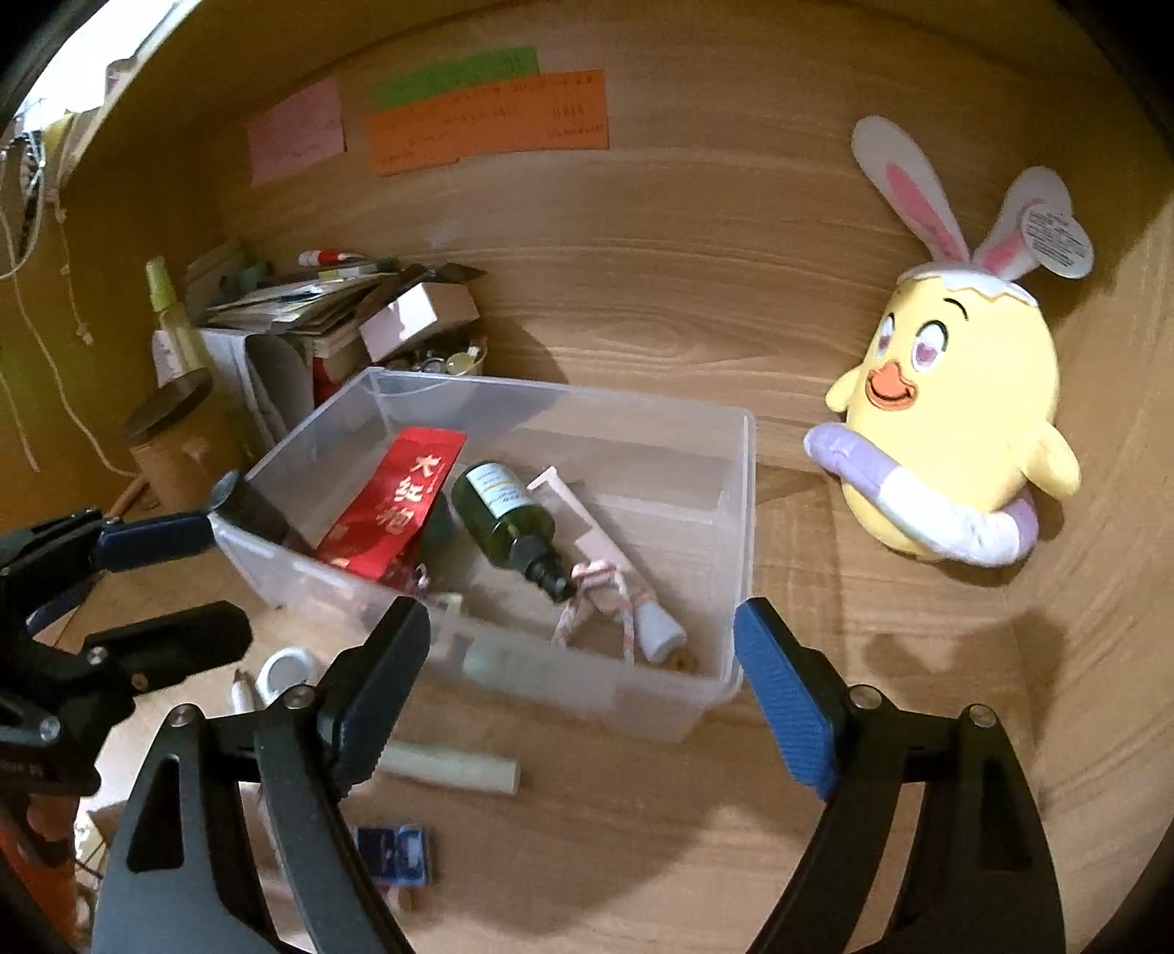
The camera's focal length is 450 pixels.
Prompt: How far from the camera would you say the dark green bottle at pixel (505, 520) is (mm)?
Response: 222 mm

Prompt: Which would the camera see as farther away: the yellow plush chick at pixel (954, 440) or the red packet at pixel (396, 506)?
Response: the red packet

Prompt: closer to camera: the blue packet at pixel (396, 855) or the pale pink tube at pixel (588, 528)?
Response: the blue packet

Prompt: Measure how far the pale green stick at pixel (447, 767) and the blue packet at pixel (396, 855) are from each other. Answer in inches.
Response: 1.9 in

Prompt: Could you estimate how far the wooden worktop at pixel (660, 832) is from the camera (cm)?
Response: 14.2 cm

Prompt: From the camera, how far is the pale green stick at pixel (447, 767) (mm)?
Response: 156 mm

